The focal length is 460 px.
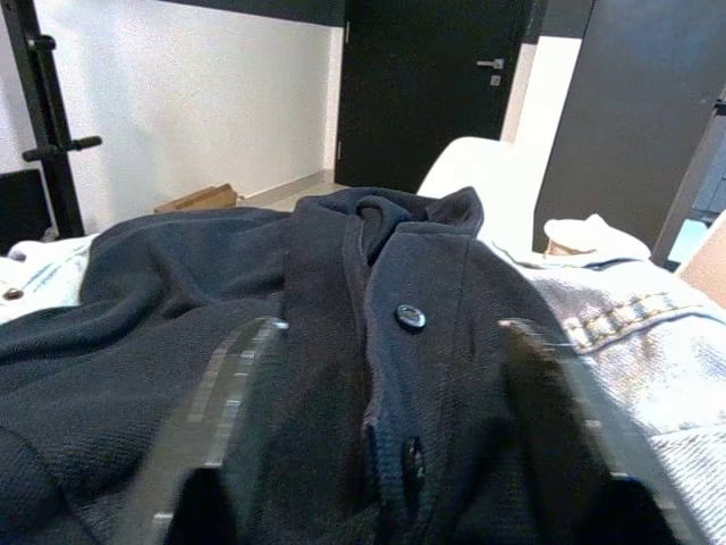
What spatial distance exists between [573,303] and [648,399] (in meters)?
0.038

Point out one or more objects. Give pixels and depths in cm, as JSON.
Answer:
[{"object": "dark navy buttoned shirt", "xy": [374, 284], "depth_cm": 13.3}]

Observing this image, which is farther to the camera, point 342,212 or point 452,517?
point 342,212

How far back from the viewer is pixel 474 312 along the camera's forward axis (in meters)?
0.123

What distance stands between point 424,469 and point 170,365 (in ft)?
0.307

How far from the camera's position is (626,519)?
2.39 inches

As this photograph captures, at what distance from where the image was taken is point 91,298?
20.1cm

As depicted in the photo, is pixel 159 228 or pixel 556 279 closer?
pixel 556 279

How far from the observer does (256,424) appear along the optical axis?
76 mm

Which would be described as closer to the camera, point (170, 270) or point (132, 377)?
point (132, 377)

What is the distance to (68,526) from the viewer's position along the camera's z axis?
10.0 centimetres

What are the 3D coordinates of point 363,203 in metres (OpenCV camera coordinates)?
(-0.002, -0.033, 0.222)

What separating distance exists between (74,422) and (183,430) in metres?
0.060

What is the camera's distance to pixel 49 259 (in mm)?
216

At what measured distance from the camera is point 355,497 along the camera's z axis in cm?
8.7

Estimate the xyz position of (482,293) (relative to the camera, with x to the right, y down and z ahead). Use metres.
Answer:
(0.032, 0.006, 0.129)

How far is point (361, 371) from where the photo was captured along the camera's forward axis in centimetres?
11.3
